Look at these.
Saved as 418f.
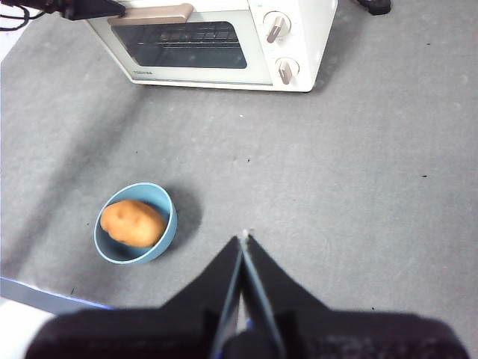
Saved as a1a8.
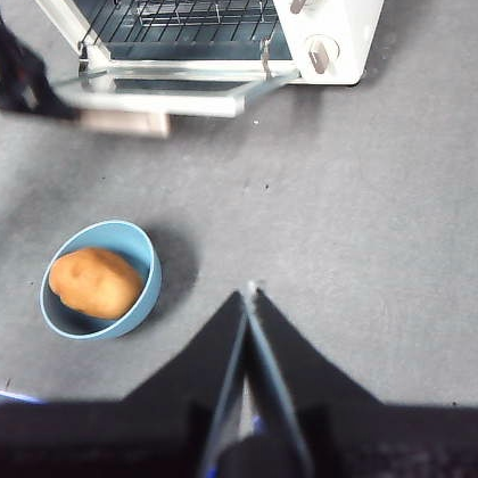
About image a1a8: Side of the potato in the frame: left.
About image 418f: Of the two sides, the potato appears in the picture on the left.
